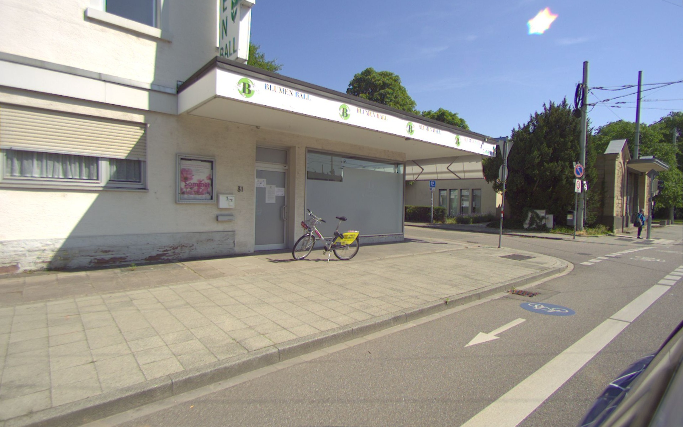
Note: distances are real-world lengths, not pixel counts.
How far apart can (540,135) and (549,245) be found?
8860 mm

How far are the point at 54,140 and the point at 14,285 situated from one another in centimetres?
249

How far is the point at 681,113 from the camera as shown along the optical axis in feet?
152

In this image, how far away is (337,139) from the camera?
10.4 metres

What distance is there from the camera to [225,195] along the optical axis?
828 cm

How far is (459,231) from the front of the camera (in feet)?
63.3

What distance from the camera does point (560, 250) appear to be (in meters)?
11.9

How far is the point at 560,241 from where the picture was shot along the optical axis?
14962 mm

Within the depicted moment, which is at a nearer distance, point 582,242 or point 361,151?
point 361,151

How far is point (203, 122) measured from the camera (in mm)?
7899

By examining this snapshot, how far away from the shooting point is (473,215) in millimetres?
24324

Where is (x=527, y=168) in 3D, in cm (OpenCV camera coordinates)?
(1068, -224, 1985)

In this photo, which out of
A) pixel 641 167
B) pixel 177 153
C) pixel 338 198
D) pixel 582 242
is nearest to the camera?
pixel 177 153

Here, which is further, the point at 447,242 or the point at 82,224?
the point at 447,242

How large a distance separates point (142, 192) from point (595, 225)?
23.4 meters

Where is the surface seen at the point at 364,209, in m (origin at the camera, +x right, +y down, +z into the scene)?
(0.88, 0.00, 11.28)

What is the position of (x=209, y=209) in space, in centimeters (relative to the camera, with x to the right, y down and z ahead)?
(-290, -1, 804)

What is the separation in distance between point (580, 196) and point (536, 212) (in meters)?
2.16

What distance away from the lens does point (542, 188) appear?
1974 cm

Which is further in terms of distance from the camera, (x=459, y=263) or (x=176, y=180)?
(x=459, y=263)

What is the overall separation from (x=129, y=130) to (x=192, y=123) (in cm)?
124

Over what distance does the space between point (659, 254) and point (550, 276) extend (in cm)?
619

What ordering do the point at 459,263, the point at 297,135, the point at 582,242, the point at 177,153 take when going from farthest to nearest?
the point at 582,242 > the point at 297,135 > the point at 459,263 > the point at 177,153
